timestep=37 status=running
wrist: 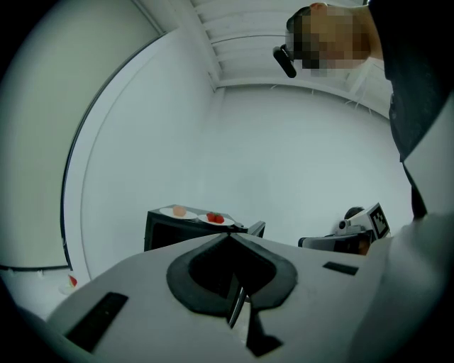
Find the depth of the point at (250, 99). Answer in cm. ~118.2 cm
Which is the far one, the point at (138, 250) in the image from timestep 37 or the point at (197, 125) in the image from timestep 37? the point at (197, 125) in the image from timestep 37
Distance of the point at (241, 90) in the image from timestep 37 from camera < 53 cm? no
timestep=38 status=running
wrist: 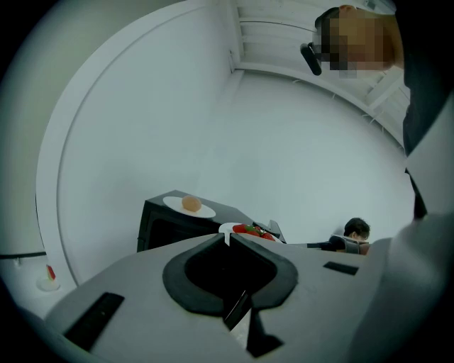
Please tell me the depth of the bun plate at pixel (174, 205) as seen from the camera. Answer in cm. ~26.2 cm
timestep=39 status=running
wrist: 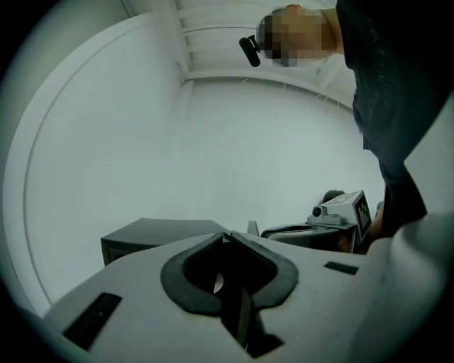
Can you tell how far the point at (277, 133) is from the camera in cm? ~103.5 cm
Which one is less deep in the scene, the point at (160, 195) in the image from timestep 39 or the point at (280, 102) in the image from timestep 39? the point at (160, 195) in the image from timestep 39
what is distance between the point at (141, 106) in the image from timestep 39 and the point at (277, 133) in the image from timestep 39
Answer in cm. ~126.5 cm
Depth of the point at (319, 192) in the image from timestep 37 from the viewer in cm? ~83.5 cm
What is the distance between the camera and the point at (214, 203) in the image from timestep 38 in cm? ~56.4 cm
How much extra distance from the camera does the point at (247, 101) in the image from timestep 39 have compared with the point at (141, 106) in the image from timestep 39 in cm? ~56.0 cm
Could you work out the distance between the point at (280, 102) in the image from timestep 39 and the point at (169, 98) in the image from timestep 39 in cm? ~132.8 cm
